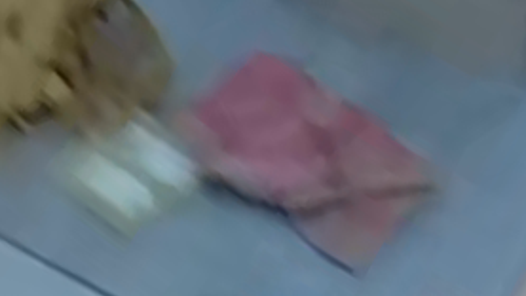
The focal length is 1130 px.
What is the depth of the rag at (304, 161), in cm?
66.4
